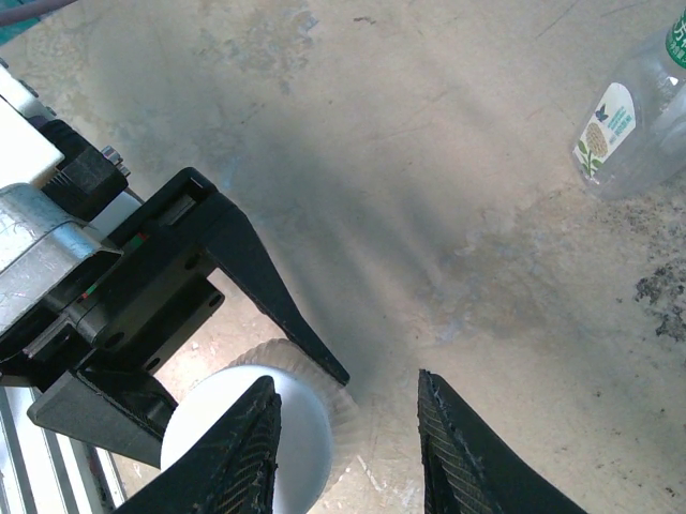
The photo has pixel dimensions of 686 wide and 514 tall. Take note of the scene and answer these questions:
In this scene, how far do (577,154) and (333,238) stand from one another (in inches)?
7.50

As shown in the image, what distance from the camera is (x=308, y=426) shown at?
10.3 centimetres

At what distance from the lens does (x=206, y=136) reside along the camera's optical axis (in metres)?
0.385

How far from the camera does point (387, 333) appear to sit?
30.2 cm

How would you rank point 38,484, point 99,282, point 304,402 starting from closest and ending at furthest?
point 304,402 < point 99,282 < point 38,484

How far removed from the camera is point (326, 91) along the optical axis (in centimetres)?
37.8

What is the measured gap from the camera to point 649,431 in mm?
256

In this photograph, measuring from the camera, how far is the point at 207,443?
0.211ft

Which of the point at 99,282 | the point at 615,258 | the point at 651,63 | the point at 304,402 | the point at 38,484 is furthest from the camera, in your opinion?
the point at 38,484

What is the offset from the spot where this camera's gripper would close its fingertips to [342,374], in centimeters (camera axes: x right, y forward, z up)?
(-0.2, 6.8, -1.4)

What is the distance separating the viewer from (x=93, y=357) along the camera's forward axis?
158mm

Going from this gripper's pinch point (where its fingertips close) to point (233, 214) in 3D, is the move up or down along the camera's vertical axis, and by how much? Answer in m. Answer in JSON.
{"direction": "up", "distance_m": 0.048}

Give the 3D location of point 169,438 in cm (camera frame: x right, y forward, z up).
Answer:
(-4.2, 10.1, -4.4)

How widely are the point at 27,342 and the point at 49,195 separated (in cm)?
7.7

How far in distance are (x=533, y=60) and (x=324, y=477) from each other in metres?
0.371

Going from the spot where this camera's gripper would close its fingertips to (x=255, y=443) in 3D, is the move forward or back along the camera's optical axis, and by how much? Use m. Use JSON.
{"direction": "back", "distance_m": 0.022}

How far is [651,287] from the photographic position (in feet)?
0.924

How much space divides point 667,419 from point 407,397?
15.9 centimetres

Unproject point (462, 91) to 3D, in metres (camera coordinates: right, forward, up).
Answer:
(0.101, 0.354, 0.138)

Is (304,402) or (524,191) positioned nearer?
(304,402)

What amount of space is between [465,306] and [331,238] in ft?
0.373

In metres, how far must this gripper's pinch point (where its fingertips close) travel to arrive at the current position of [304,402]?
0.015

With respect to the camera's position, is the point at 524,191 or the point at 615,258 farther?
the point at 524,191

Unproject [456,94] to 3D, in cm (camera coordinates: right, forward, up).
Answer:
(9.6, 35.4, 13.5)

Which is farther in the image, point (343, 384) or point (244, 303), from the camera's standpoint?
point (244, 303)

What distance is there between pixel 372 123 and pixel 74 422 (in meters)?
0.300

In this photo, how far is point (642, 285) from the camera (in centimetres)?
28.3
